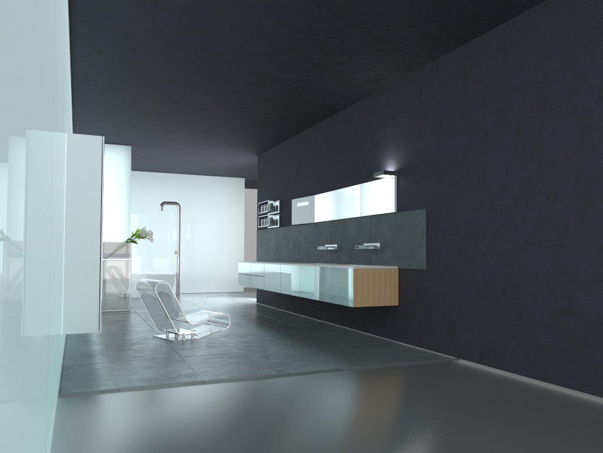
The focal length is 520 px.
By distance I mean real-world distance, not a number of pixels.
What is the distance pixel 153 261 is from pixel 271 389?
1204cm

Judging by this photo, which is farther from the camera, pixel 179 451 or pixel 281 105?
pixel 281 105

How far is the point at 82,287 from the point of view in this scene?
5797 millimetres

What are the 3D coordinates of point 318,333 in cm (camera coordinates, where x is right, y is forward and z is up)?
(27, 826, -151)

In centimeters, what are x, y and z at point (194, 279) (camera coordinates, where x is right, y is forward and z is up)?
(-340, 1659, -131)

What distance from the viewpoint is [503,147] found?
5692mm

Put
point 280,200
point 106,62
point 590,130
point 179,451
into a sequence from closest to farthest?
point 179,451, point 590,130, point 106,62, point 280,200

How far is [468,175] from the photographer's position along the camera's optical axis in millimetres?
6192

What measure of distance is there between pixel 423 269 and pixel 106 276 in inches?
285

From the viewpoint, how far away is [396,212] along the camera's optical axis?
24.7 feet

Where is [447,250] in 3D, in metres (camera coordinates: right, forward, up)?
(1.82, 6.52, -0.16)

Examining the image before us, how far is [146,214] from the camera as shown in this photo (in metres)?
16.1

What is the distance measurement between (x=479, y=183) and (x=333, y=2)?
257cm

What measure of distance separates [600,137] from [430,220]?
98.8 inches

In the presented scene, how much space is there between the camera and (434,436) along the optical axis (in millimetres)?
3657

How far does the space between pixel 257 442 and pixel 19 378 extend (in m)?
2.43

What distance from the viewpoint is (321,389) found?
4924mm

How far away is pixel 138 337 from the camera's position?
7.81m

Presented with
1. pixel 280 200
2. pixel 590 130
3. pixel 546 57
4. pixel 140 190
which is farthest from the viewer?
pixel 140 190

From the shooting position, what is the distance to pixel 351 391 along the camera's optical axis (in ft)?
15.9

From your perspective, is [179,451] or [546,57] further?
[546,57]

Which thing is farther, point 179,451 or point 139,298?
point 139,298

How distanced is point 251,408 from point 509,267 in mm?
3123
